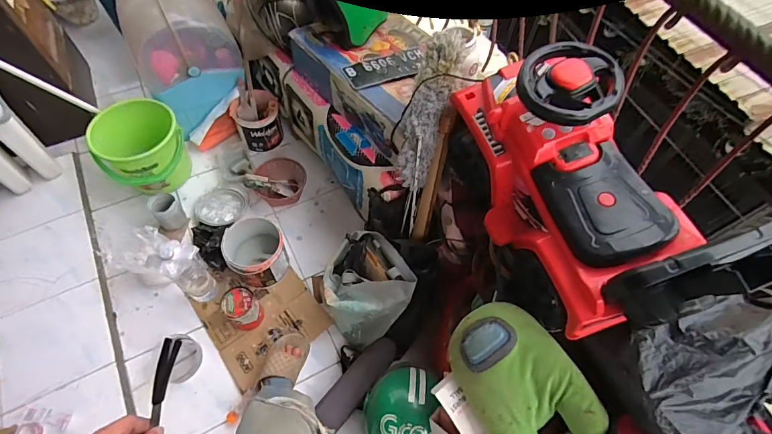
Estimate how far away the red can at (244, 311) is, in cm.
118.0
